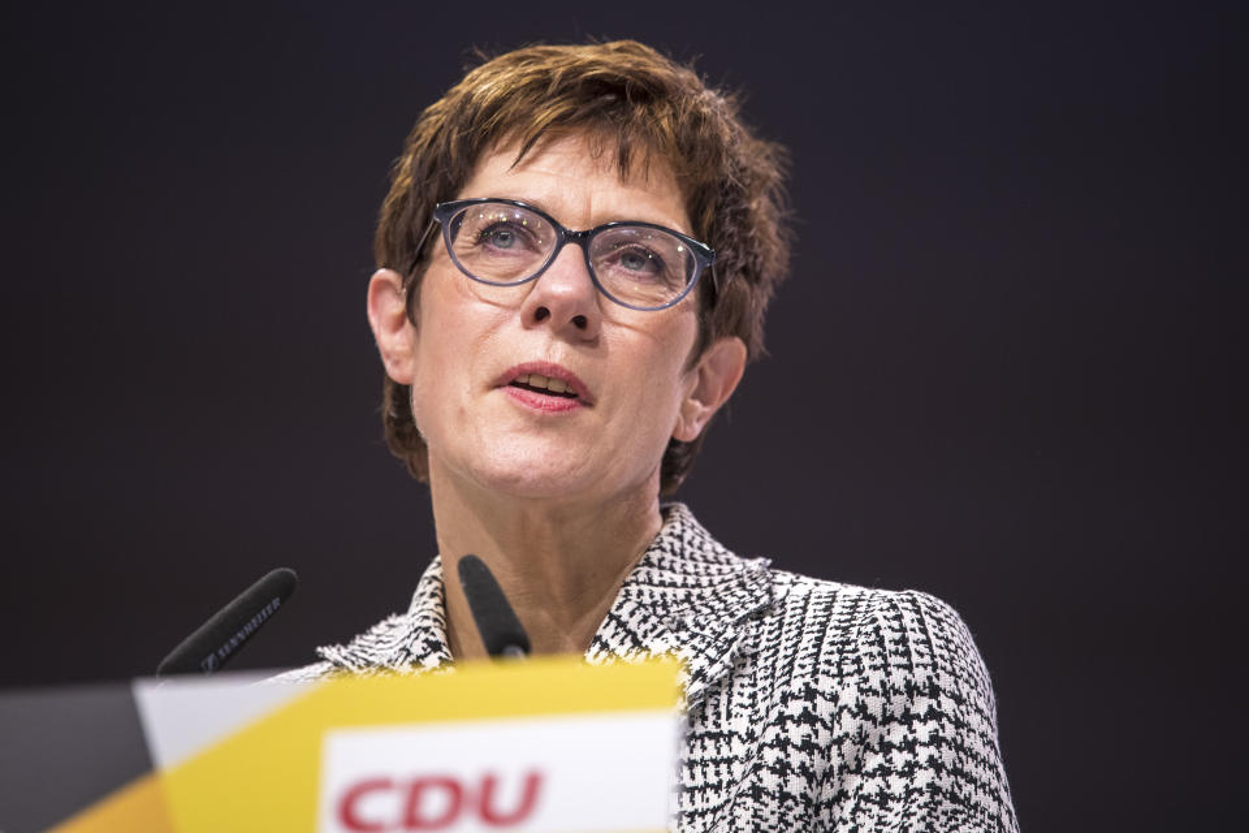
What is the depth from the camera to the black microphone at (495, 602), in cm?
280.1
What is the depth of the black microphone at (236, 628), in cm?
286.1
